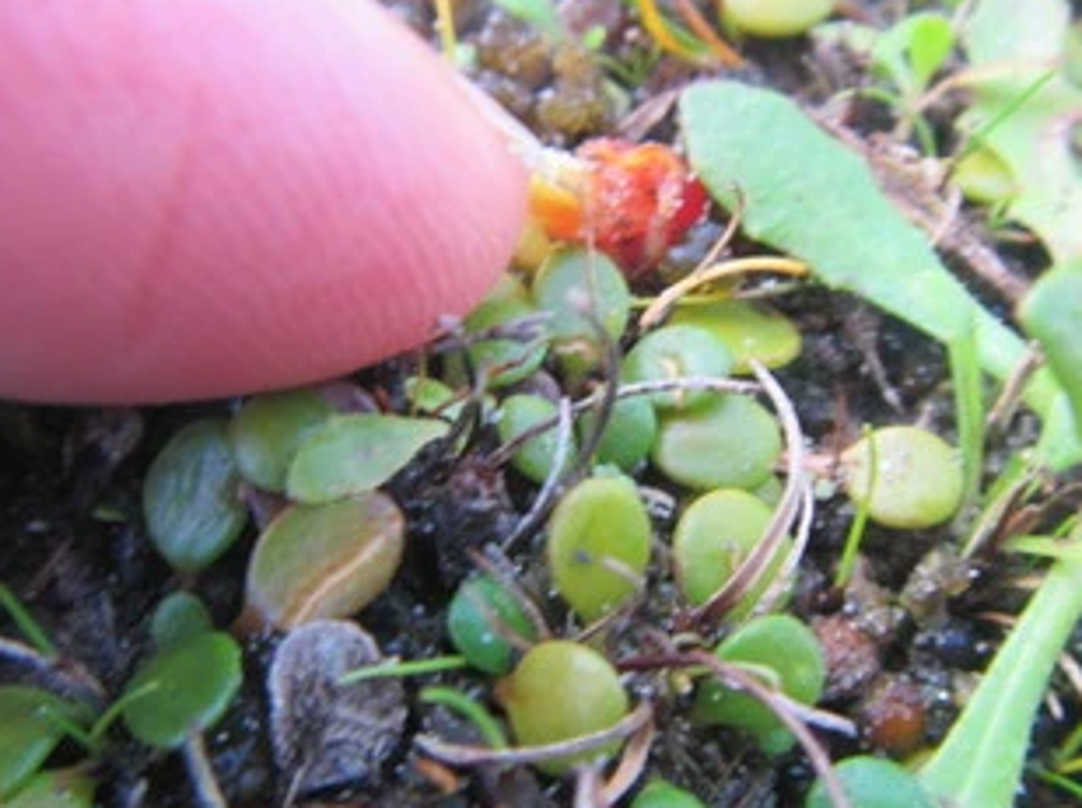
Find the depth of the small stone at (330,708). In inches, please.
2.0

What's the camera depth reading for the green leaf at (828,211) (inches)?
2.4

